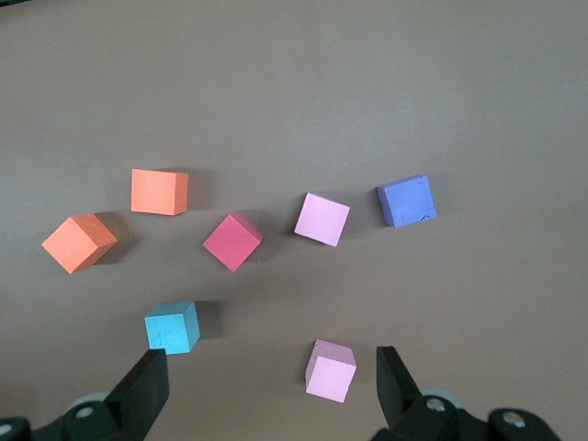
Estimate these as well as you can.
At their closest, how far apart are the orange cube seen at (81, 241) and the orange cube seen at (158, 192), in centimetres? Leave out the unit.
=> 6.9
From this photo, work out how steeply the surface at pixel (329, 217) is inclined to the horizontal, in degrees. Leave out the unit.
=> 1
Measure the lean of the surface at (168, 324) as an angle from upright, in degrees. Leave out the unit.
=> 88
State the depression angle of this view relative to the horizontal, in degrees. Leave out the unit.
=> 83
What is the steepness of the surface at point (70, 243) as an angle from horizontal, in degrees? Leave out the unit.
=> 1
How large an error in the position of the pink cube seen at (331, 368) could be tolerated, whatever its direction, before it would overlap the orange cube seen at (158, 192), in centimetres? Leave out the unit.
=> 28.3
